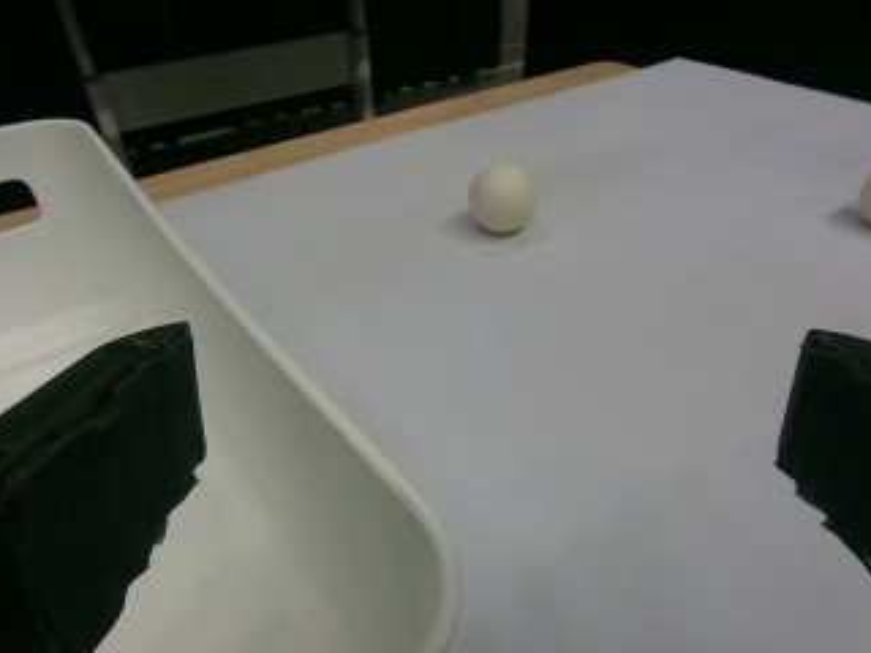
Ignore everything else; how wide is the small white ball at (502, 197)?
3.8 cm

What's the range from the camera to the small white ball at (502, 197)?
34.0 cm

